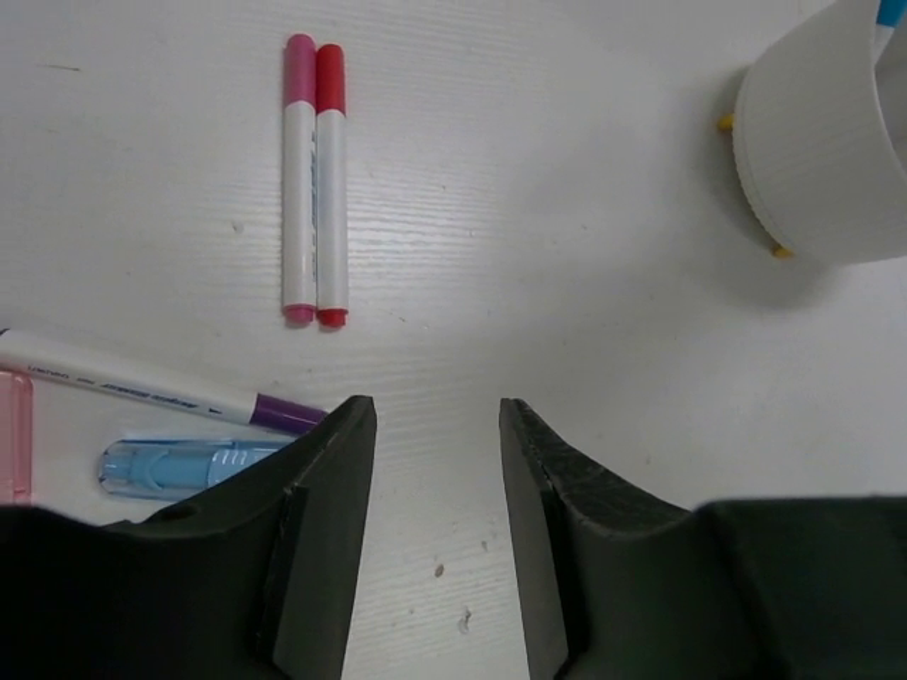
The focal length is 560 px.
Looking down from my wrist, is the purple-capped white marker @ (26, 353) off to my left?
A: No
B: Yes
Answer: B
